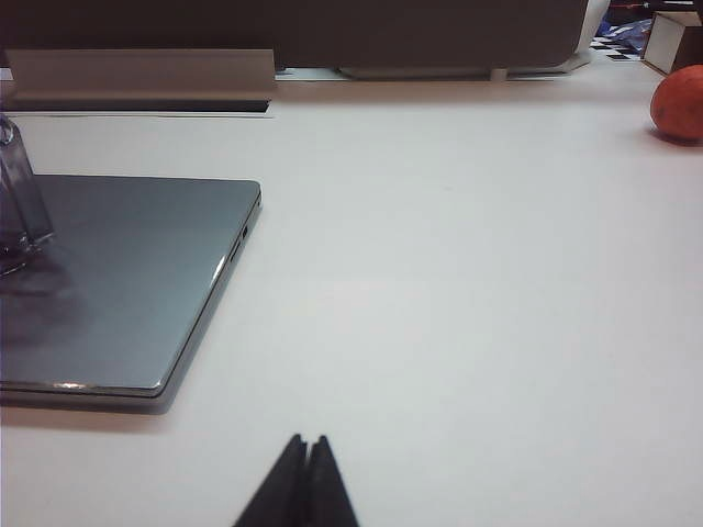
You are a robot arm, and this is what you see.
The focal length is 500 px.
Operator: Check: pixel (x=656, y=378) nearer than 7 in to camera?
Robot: No
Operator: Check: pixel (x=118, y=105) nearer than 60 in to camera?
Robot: Yes
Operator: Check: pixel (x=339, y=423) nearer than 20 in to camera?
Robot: Yes
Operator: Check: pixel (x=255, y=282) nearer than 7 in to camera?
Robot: No
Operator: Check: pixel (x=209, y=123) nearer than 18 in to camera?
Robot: No
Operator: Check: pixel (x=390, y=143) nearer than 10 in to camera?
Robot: No
